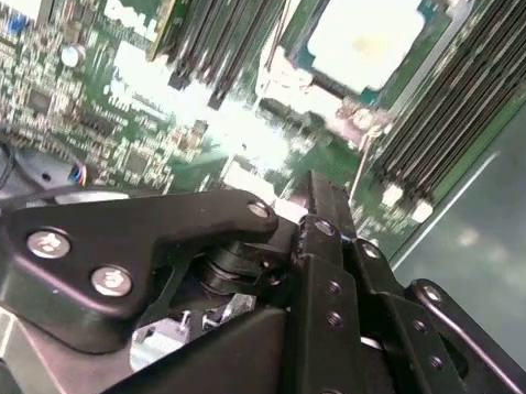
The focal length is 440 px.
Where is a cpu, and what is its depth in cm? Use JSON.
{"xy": [372, 29], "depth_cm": 20.2}
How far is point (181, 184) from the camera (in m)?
0.258
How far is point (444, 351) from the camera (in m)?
0.094
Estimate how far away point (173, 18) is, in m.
0.186
